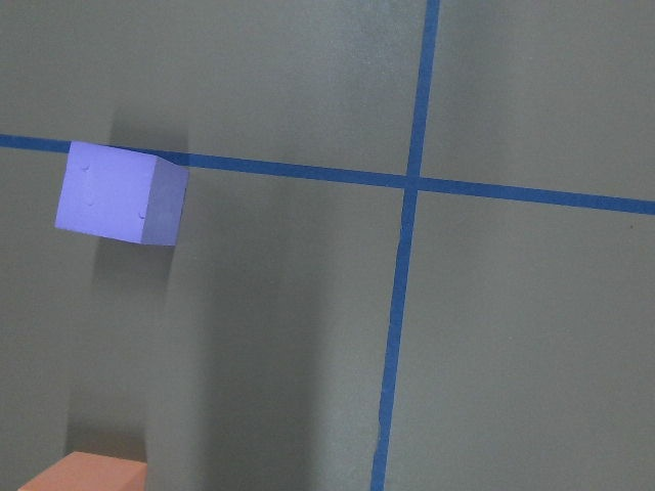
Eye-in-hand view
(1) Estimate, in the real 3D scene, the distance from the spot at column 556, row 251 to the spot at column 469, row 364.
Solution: 10.6cm.
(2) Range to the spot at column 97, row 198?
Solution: 31.4cm.
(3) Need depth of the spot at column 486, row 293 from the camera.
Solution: 35.3cm.
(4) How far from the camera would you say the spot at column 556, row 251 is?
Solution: 35.0cm.
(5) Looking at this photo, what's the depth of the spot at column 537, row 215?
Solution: 35.2cm.
